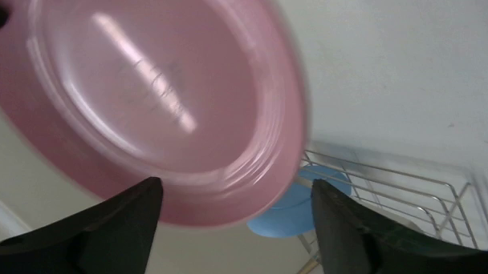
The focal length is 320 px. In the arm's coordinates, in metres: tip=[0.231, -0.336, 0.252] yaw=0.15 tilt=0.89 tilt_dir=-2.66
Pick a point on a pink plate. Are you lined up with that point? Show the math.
Pink plate: at (144, 66)
Going straight down, the gripper lands at: (287, 143)
Error right in the picture ≈ -0.087 m
Error up in the picture ≈ 0.002 m
Picture right, in the arm's axes = (cos(yaw), sin(yaw)) = (cos(0.15), sin(0.15)) = (0.989, 0.149)
Picture up, in the arm's axes = (-sin(yaw), cos(yaw)) = (-0.149, 0.989)
Move = error right × picture right + error up × picture up = -0.087 × (0.989, 0.149) + 0.002 × (-0.149, 0.989) = (-0.086, -0.011) m
Target = tip + move = (0.231, -0.336) + (-0.086, -0.011) = (0.145, -0.347) m
Length of the move = √((-0.086)² + (-0.011)²) = 0.087 m
Lined up (within 0.02 m)? 0.087 ≥ 0.02, so no
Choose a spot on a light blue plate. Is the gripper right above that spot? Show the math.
Light blue plate: at (289, 219)
Going straight down, the gripper lands at: (287, 143)
Error right in the picture ≈ 0.001 m
Error up in the picture ≈ -0.346 m
Picture right, in the arm's axes = (cos(yaw), sin(yaw)) = (cos(0.15), sin(0.15)) = (0.989, 0.149)
Picture up, in the arm's axes = (-sin(yaw), cos(yaw)) = (-0.149, 0.989)
Move = error right × picture right + error up × picture up = 0.001 × (0.989, 0.149) + (-0.346) × (-0.149, 0.989) = (0.053, -0.342) m
Target = tip + move = (0.231, -0.336) + (0.053, -0.342) = (0.284, -0.678) m
Length of the move = √(0.053² + (-0.342)²) = 0.346 m
Lined up (within 0.02 m)? 0.346 ≥ 0.02, so no
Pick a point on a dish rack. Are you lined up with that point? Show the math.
Dish rack: at (417, 196)
Going straight down, the gripper lands at: (287, 143)
Error right in the picture ≈ 0.104 m
Error up in the picture ≈ -0.310 m
Picture right, in the arm's axes = (cos(yaw), sin(yaw)) = (cos(0.15), sin(0.15)) = (0.989, 0.149)
Picture up, in the arm's axes = (-sin(yaw), cos(yaw)) = (-0.149, 0.989)
Move = error right × picture right + error up × picture up = 0.104 × (0.989, 0.149) + (-0.310) × (-0.149, 0.989) = (0.149, -0.291) m
Target = tip + move = (0.231, -0.336) + (0.149, -0.291) = (0.380, -0.627) m
Length of the move = √(0.149² + (-0.291)²) = 0.327 m
Lined up (within 0.02 m)? 0.327 ≥ 0.02, so no
